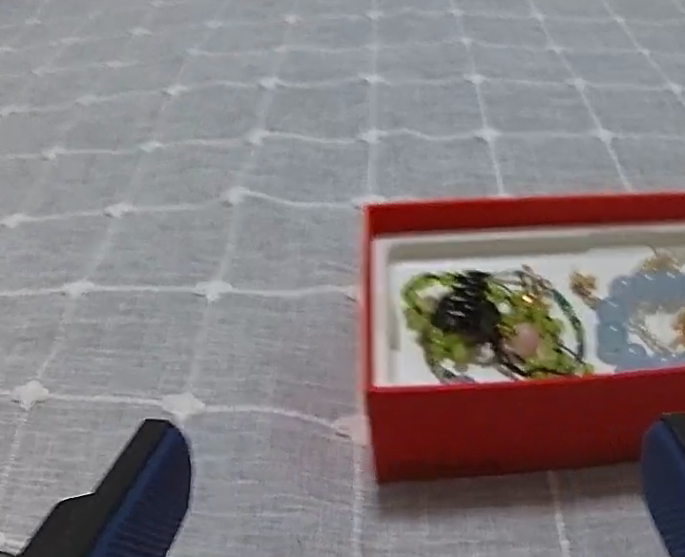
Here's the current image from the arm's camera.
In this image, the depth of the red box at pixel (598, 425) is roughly 9 inches.
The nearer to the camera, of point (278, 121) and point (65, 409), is point (65, 409).
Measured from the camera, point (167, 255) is 14 inches away.
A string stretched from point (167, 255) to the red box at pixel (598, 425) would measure 9 inches.
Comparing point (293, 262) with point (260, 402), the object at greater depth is point (293, 262).
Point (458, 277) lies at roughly 10 inches from the camera.
